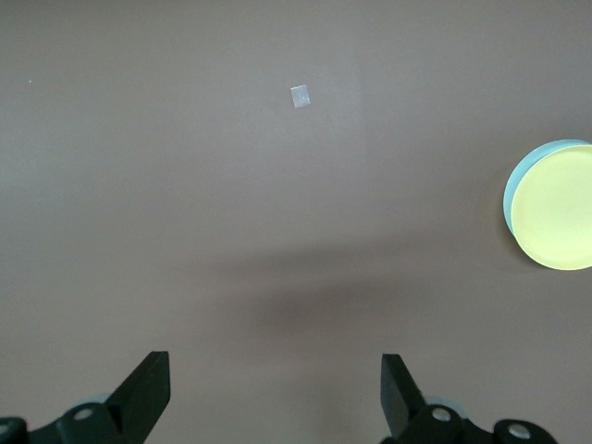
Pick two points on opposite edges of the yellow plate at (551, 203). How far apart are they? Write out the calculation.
Physical size ≈ 16.8 cm
Edge pixels: (551, 154), (551, 267)
Size in pixels = 267 - 154 = 113 px
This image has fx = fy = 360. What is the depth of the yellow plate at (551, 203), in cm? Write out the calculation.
Distance = focal length * physical size / size in pixels = 360 * 16.8 / 113 = 53.5 cm
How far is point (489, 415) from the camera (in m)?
0.598
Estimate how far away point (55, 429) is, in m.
0.103
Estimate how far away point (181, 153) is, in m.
0.551
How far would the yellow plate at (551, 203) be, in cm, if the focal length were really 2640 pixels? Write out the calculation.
Distance = focal length * physical size / size in pixels = 2640 * 16.8 / 113 = 392.5 cm
